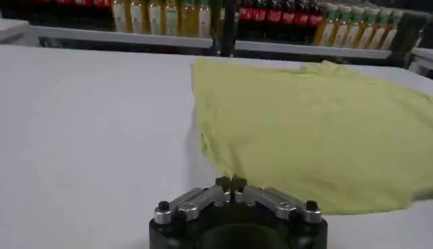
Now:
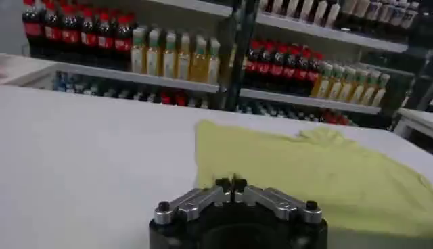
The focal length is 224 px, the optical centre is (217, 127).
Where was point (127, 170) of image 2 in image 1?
[98, 114]
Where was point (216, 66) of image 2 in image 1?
[207, 18]
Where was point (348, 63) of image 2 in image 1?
[355, 3]
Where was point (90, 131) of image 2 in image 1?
[59, 81]
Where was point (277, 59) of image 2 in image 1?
[275, 3]
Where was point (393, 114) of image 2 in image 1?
[405, 56]
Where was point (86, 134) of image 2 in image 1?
[54, 83]
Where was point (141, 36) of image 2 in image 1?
out of view
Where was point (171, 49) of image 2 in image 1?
[156, 1]
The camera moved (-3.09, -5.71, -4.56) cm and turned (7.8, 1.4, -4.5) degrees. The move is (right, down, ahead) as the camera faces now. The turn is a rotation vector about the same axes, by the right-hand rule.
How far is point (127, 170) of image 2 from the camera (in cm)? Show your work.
In image 1: (98, 114)
Lens distortion: small
Without the rotation = (98, 114) rotated by (-7.8, -1.4, 4.5) degrees = (91, 135)
Disparity in x = 91 − 127 = -36 px
Pixels from centre = 91 − 217 = -126 px
Depth = (focal length × move right − pixels from centre × move ahead) / disparity = (224 × (-3.09) − (-126) × (-4.56)) / (-36) = (-692.16 − 574.56) / (-36) = -1266.72 / (-36) = 35.2 cm
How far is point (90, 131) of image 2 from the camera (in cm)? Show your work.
In image 1: (59, 81)
Lens distortion: small
Without the rotation = (59, 81) rotated by (-7.8, -1.4, 4.5) degrees = (57, 99)
Disparity in x = 57 − 90 = -33 px
Pixels from centre = 57 − 217 = -160 px
Depth = (focal length × move right − pixels from centre × move ahead) / disparity = (224 × (-3.09) − (-160) × (-4.56)) / (-33) = (-692.16 − 729.6) / (-33) = -1421.76 / (-33) = 43.1 cm
